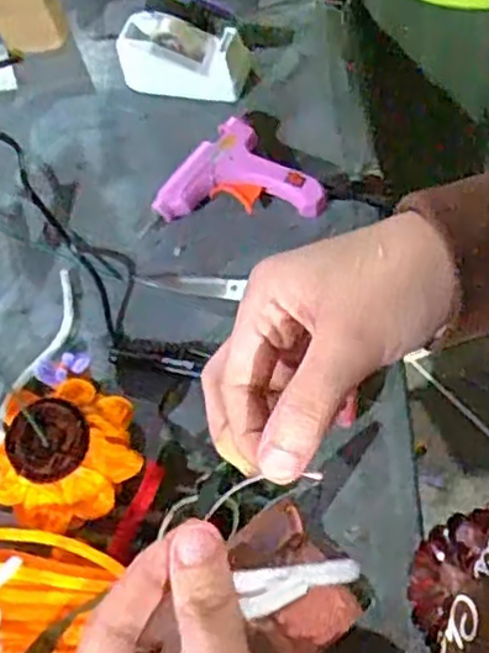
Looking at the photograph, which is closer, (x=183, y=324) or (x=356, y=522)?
(x=356, y=522)

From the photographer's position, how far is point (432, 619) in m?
0.410

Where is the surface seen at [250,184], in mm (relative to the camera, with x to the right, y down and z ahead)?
(4, -109, 596)

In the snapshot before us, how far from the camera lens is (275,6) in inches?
26.79

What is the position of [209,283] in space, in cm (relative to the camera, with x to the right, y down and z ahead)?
(-2.6, -3.3, 59.1)

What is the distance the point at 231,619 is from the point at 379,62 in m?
0.551

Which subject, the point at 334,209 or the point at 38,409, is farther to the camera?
the point at 334,209

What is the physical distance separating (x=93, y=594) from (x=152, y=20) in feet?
1.407

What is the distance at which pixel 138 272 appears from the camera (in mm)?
603

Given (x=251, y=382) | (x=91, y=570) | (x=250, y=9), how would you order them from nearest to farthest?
(x=251, y=382) < (x=91, y=570) < (x=250, y=9)

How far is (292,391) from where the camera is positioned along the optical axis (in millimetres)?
260

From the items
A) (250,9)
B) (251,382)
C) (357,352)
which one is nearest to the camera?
(357,352)

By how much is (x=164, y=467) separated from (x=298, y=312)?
0.941 ft

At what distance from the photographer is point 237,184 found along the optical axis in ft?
1.964

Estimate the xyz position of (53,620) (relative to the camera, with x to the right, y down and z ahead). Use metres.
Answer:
(-0.107, 0.166, 0.464)

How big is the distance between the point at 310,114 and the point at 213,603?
0.468m

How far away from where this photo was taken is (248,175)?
23.44 inches

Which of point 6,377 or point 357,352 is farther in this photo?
point 6,377

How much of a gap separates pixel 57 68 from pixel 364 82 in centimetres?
26.5

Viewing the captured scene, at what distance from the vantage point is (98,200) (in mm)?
626

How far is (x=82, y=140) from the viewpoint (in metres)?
0.643

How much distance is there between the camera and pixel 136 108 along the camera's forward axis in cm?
64.4

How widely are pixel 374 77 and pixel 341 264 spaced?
1.414 ft
